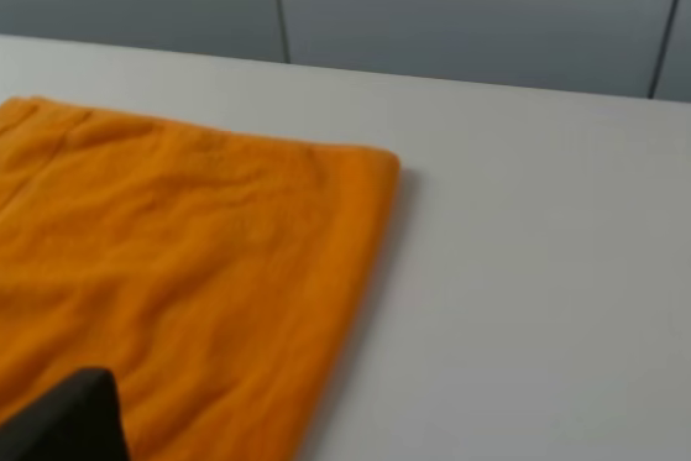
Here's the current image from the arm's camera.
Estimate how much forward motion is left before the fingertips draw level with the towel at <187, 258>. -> Roughly 32.9 cm.
